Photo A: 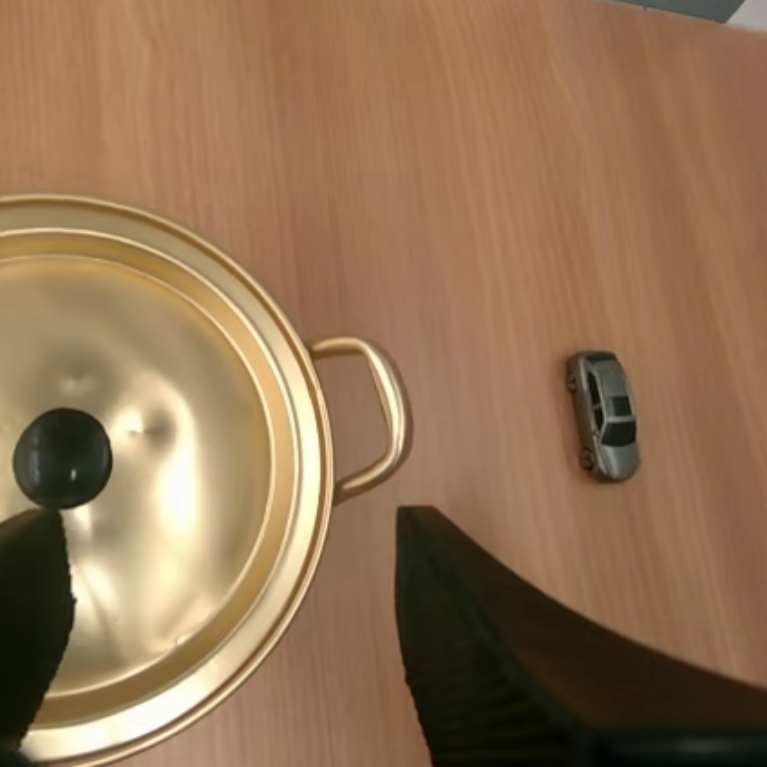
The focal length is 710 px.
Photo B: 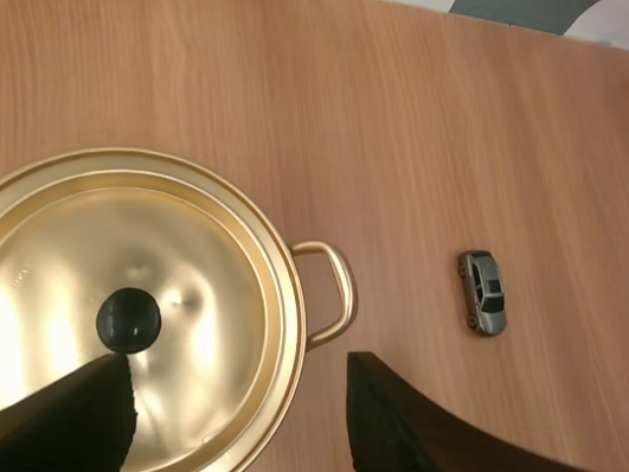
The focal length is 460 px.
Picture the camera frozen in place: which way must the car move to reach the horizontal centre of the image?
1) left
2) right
1
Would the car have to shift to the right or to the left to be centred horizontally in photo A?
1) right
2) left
2
